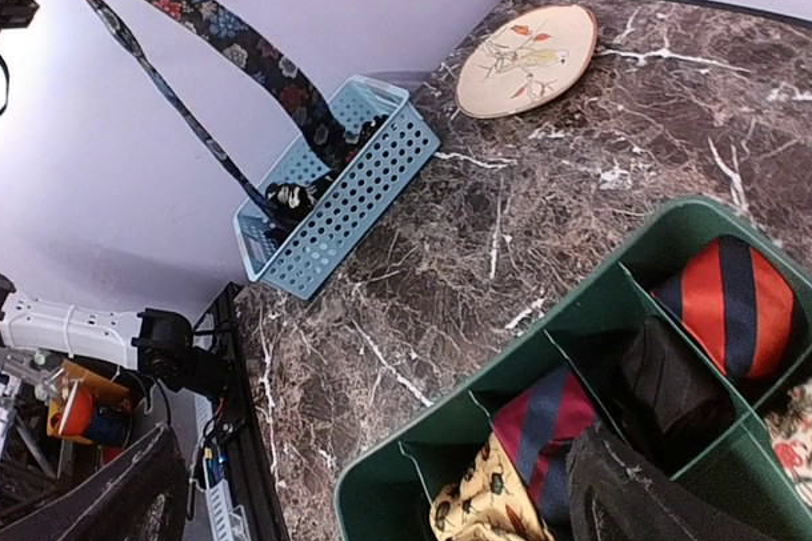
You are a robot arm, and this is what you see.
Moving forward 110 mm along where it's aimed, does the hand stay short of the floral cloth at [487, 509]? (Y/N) N
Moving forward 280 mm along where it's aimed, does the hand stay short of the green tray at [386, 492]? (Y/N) N
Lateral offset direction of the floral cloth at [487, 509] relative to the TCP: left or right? Right
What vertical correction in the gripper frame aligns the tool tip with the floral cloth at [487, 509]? 144 mm down
